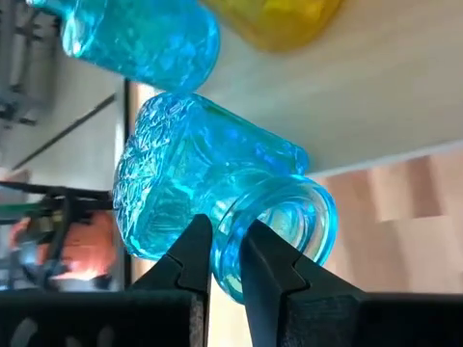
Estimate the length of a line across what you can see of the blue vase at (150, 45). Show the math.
Real size: about 9.6 cm
Opposite edges: (63, 45), (219, 45)
Apparent size = 219 - 63 = 156 px
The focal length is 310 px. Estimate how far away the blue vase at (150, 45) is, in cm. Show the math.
Distance from the camera = focal length * real size / apparent size = 310 * 9.6 / 156 = 19.1 cm
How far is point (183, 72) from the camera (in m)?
0.200
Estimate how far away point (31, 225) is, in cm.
170.5
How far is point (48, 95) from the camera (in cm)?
357.9
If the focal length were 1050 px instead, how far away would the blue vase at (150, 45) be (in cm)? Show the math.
Distance from the camera = focal length * real size / apparent size = 1050 * 9.6 / 156 = 64.6 cm
